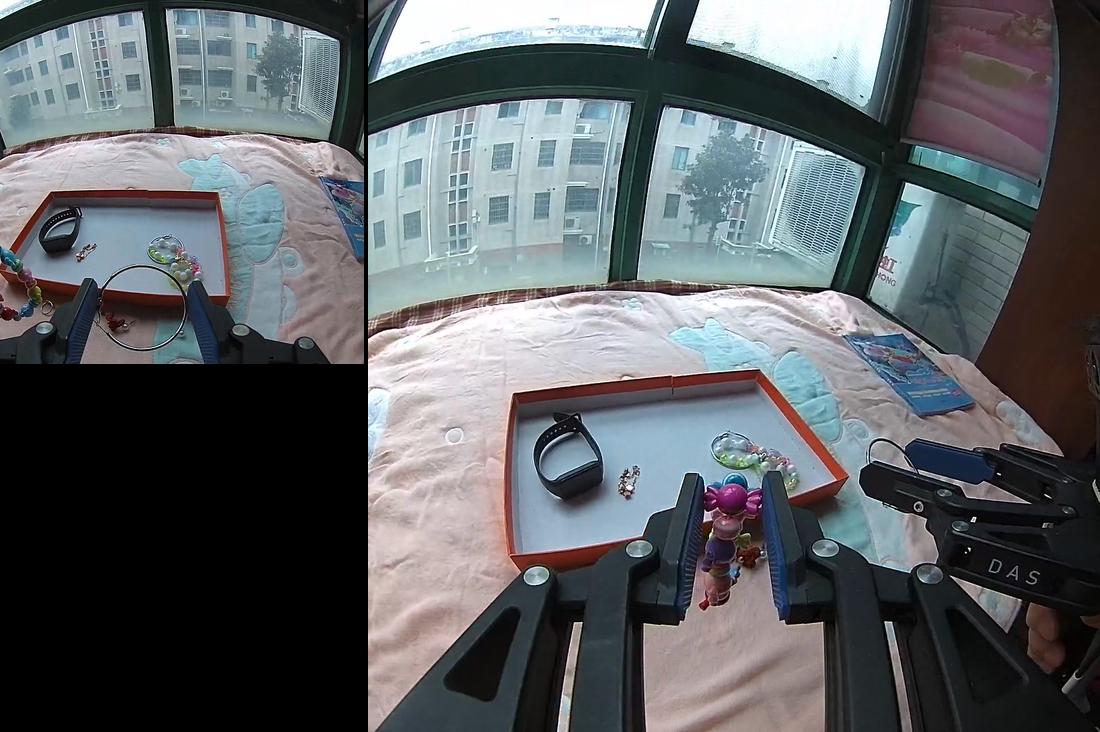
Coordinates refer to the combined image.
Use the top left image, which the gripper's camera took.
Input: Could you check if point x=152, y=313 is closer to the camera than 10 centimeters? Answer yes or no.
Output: no
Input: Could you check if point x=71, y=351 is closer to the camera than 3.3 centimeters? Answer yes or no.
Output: no
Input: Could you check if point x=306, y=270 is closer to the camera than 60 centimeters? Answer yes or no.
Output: yes
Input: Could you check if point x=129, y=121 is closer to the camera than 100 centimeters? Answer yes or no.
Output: yes
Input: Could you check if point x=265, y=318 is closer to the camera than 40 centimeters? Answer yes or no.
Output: yes
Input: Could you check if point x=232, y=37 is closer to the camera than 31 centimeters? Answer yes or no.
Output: no
